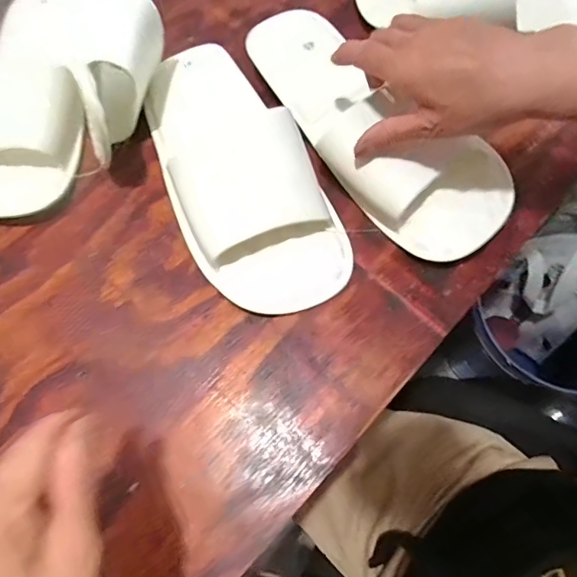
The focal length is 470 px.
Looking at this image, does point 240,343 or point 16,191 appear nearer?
point 240,343

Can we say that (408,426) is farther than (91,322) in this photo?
Yes

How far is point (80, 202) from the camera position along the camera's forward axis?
15.70 inches

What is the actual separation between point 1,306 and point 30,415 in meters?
0.09

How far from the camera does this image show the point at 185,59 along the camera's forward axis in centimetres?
42.8

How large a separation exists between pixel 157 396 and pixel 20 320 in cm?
12.4

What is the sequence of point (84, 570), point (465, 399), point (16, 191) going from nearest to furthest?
point (84, 570) < point (16, 191) < point (465, 399)

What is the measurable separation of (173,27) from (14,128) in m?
0.18

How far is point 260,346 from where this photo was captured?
34.9 centimetres

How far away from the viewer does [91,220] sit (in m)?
0.39

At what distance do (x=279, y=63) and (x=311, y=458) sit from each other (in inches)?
12.91

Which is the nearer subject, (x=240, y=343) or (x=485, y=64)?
(x=485, y=64)

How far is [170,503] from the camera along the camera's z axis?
317mm

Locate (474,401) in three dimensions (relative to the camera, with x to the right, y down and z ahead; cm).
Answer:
(22.1, 13.3, 56.0)

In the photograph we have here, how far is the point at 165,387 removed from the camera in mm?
343

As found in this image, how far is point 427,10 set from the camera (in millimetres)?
418

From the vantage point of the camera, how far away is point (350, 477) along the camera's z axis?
45.9 centimetres

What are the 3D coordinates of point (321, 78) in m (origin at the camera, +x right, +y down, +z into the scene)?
(0.029, -0.185, 0.409)

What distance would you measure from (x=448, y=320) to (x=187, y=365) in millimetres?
193

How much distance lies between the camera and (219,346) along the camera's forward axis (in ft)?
1.15

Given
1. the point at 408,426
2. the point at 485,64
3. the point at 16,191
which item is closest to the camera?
the point at 485,64

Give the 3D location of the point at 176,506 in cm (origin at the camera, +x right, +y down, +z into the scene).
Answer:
(-7.4, 14.3, 31.7)

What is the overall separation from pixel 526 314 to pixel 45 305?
31.84 inches
